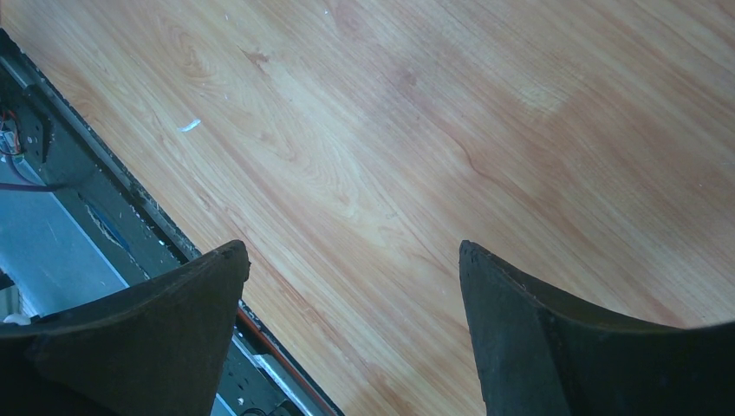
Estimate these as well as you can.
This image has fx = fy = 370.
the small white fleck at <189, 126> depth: 31 centimeters
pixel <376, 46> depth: 20 centimeters
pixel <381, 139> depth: 22 centimeters
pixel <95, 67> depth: 35 centimeters
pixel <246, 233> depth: 32 centimeters
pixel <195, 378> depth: 10 centimeters
